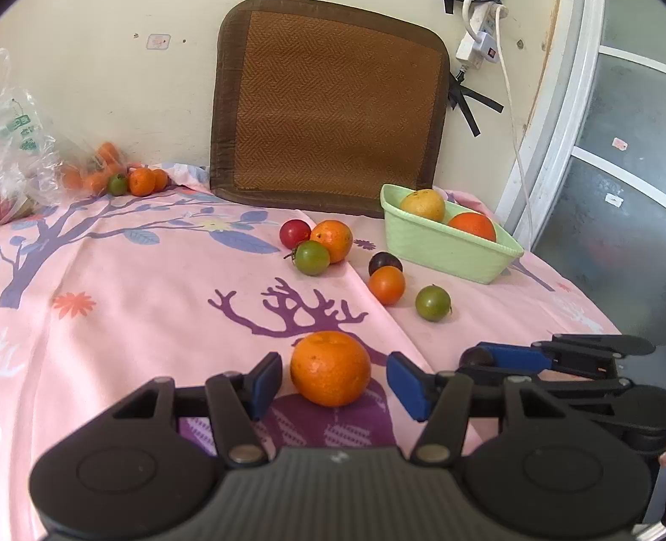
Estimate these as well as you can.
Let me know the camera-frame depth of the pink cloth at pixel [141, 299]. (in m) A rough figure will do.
0.18 m

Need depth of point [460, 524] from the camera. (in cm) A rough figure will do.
4 cm

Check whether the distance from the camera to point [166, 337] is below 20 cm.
Yes

